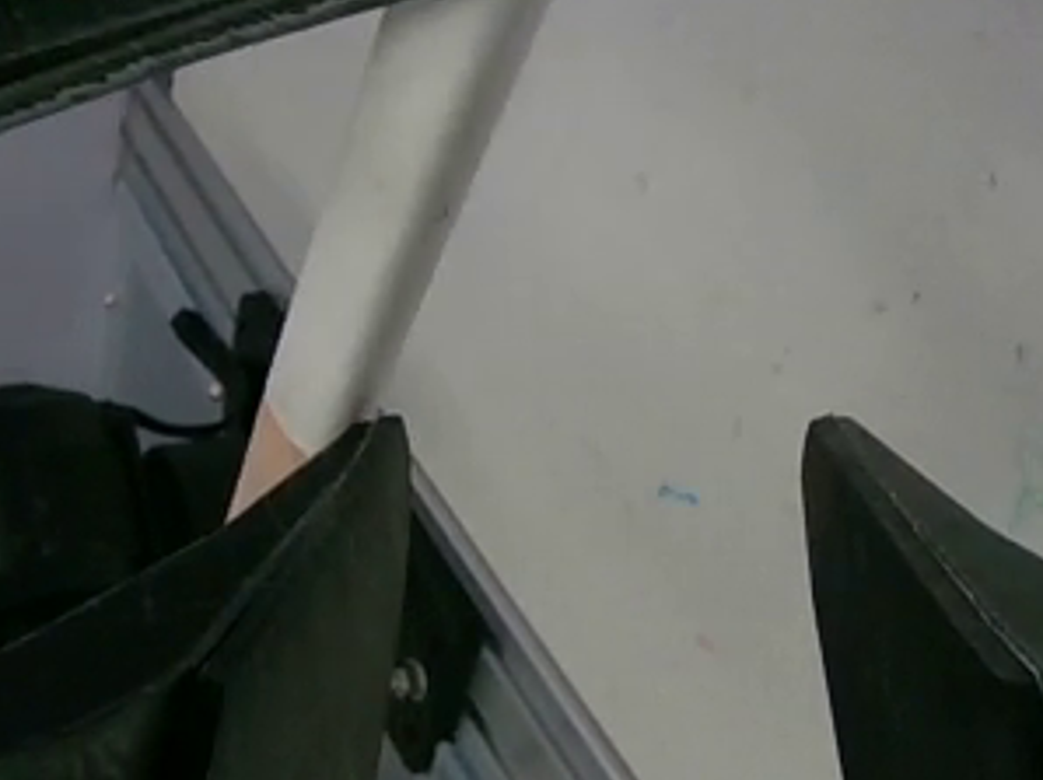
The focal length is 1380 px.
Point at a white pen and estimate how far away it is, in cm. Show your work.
Position in the image: (467, 33)
Edges: (376, 46), (509, 100)
Size in the image = √((509 − 376)² + (100 − 46)²) = 144 px
Actual size ≈ 1.2 cm
Depth = focal length × actual size / size in the image = 1380 × 1.2 / 144 = 11.5 cm
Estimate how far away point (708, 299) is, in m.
0.336
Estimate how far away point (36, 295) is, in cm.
73.4
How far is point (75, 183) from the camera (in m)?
0.717
